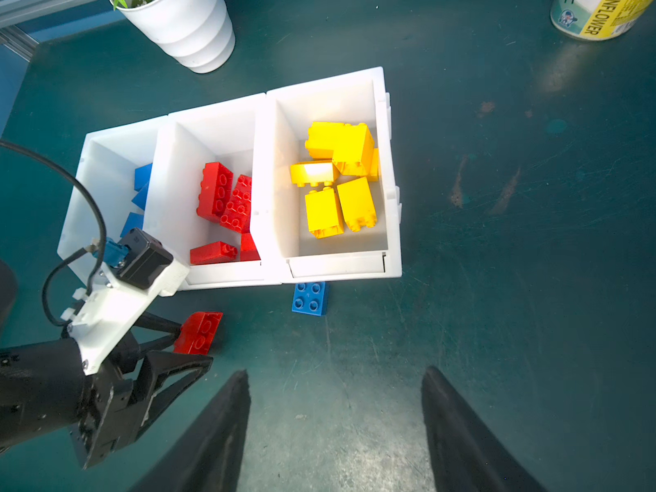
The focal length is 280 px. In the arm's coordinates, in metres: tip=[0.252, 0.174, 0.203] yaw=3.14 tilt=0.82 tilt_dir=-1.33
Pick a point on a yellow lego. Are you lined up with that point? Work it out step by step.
Yellow lego: pixel (358, 209)
Where the gripper would land if lowered straight down: (375, 346)
Gap right in the image: about -0.006 m
Gap up in the image: about 0.124 m
Image right, in the arm's axes = (cos(yaw), sin(yaw)) = (cos(3.14), sin(3.14)) = (-1.000, 0.002)
Image up, in the arm's axes = (-sin(yaw), cos(yaw)) = (-0.002, -1.000)
Move = gap right * image right + gap up * image up = -0.006 * (-1.000, 0.002) + 0.124 * (-0.002, -1.000) = (0.006, -0.124) m
Goal = tip + move = (0.252, 0.174) + (0.006, -0.124) = (0.258, 0.050) m
Length of the move = sqrt(0.006^2 + (-0.124)^2) = 0.124 m
Lined up (within 0.02 m)? 0.124 >= 0.02, so no
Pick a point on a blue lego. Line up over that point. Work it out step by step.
Blue lego: pixel (309, 303)
Where the gripper would land if lowered straight down: (375, 346)
Gap right in the image: about -0.062 m
Gap up in the image: about 0.039 m
Image right, in the arm's axes = (cos(yaw), sin(yaw)) = (cos(3.14), sin(3.14)) = (-1.000, 0.002)
Image up, in the arm's axes = (-sin(yaw), cos(yaw)) = (-0.002, -1.000)
Move = gap right * image right + gap up * image up = -0.062 * (-1.000, 0.002) + 0.039 * (-0.002, -1.000) = (0.062, -0.039) m
Goal = tip + move = (0.252, 0.174) + (0.062, -0.039) = (0.314, 0.135) m
Length of the move = sqrt(0.062^2 + (-0.039)^2) = 0.073 m
Already lined up (within 0.02 m)? 0.073 >= 0.02, so no
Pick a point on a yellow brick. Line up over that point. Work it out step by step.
Yellow brick: pixel (317, 171)
Where the gripper would land if lowered straight down: (375, 346)
Gap right in the image: about -0.049 m
Gap up in the image: about 0.168 m
Image right, in the arm's axes = (cos(yaw), sin(yaw)) = (cos(3.14), sin(3.14)) = (-1.000, 0.002)
Image up, in the arm's axes = (-sin(yaw), cos(yaw)) = (-0.002, -1.000)
Move = gap right * image right + gap up * image up = -0.049 * (-1.000, 0.002) + 0.168 * (-0.002, -1.000) = (0.049, -0.168) m
Goal = tip + move = (0.252, 0.174) + (0.049, -0.168) = (0.301, 0.006) m
Length of the move = sqrt(0.049^2 + (-0.168)^2) = 0.175 m
Already lined up (within 0.02 m)? 0.175 >= 0.02, so no
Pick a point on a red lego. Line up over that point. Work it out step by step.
Red lego: pixel (216, 181)
Where the gripper would land if lowered straight down: (375, 346)
Gap right in the image: about -0.176 m
Gap up in the image: about 0.174 m
Image right, in the arm's axes = (cos(yaw), sin(yaw)) = (cos(3.14), sin(3.14)) = (-1.000, 0.002)
Image up, in the arm's axes = (-sin(yaw), cos(yaw)) = (-0.002, -1.000)
Move = gap right * image right + gap up * image up = -0.176 * (-1.000, 0.002) + 0.174 * (-0.002, -1.000) = (0.176, -0.174) m
Goal = tip + move = (0.252, 0.174) + (0.176, -0.174) = (0.428, 0.000) m
Length of the move = sqrt(0.176^2 + (-0.174)^2) = 0.247 m
Already lined up (within 0.02 m)? 0.247 >= 0.02, so no
